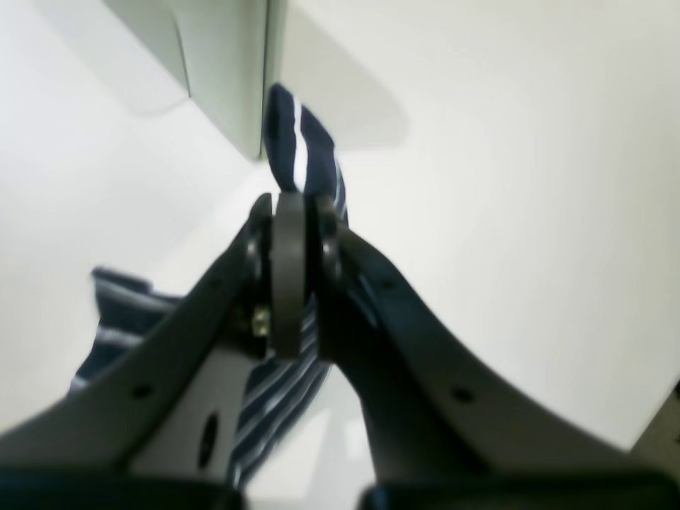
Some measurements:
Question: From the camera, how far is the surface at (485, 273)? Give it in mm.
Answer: 380

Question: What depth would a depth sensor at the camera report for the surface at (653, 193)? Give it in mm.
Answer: 452

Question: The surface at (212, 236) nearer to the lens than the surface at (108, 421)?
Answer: no

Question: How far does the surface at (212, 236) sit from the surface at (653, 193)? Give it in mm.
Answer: 467

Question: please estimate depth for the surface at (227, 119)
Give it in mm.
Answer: 357

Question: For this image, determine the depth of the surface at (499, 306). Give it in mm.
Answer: 370

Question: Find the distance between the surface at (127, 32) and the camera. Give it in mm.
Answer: 405

